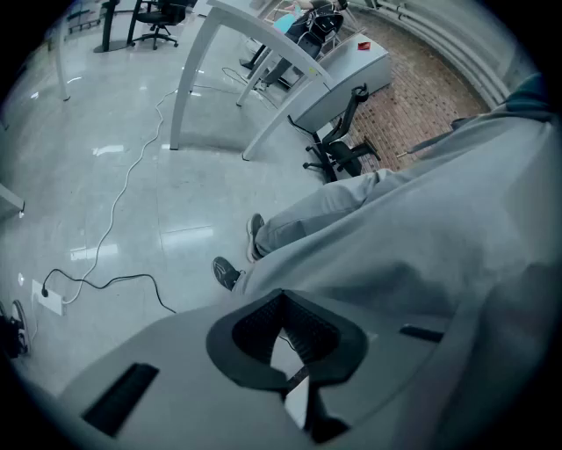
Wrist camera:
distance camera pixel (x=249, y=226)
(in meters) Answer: 0.868 m.
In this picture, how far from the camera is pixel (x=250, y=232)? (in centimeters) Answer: 85.5 cm.
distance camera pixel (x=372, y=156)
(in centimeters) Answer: 139.0 cm.
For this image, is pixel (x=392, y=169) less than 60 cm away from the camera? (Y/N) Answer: N.
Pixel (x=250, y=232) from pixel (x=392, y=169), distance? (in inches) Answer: 69.3 in.
